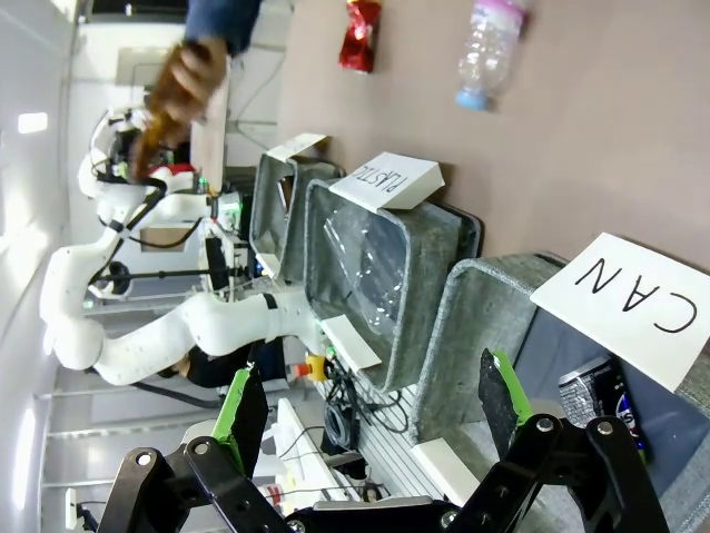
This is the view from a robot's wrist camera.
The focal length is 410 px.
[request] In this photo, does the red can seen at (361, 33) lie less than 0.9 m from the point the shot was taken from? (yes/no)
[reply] Yes
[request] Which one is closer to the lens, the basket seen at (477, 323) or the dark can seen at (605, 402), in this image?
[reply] dark can
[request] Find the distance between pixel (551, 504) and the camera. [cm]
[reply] 28.8
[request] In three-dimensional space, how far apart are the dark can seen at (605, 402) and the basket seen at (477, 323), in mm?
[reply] 135
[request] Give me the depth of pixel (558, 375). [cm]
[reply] 33.2
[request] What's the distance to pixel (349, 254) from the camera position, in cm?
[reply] 58.7
